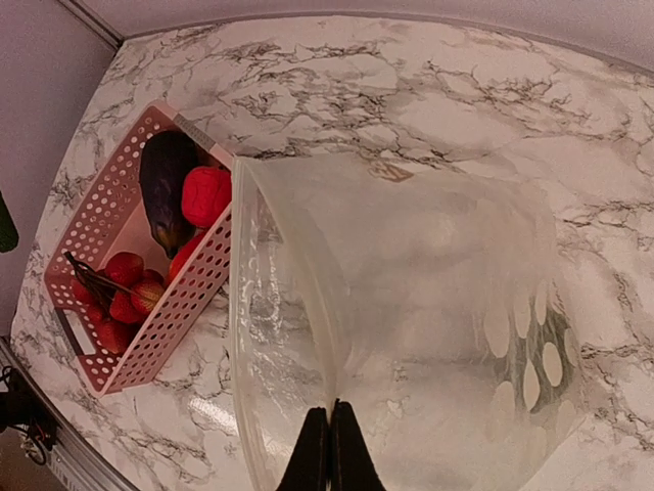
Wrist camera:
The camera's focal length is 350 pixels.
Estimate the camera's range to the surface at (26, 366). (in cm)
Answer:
48.5cm, roughly.
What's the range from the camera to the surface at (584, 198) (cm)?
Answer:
That's 27.7cm.
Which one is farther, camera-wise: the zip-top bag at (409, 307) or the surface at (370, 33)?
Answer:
The surface at (370, 33) is further.
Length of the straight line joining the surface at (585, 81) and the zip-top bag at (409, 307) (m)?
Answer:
It's about 0.336m.
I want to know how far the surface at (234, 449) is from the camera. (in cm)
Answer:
About 32.8cm.
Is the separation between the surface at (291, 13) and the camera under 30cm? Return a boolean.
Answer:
false
